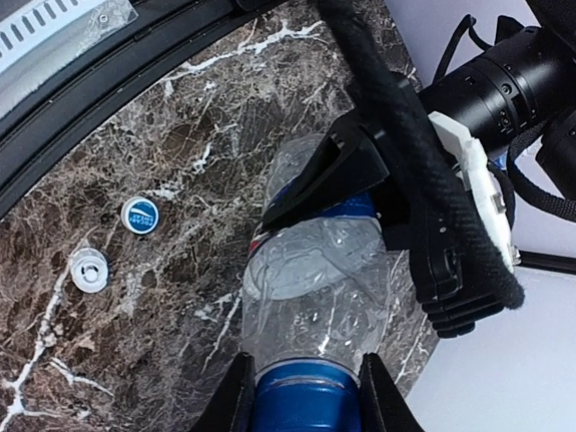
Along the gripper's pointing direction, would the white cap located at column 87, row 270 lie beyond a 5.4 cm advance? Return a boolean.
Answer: true
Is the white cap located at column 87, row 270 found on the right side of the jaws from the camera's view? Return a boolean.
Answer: false
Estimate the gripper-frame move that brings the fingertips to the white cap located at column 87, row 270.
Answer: 16.9 cm left; 6.1 cm down; 11.3 cm forward
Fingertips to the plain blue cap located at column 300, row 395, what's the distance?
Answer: 1.5 cm
